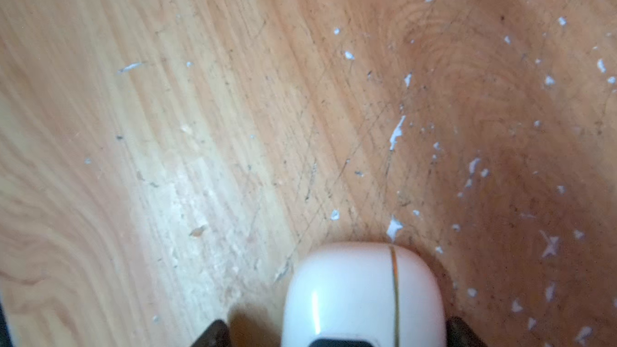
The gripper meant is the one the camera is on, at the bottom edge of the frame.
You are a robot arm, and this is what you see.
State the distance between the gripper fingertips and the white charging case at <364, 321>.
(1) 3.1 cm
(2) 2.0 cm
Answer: (2)
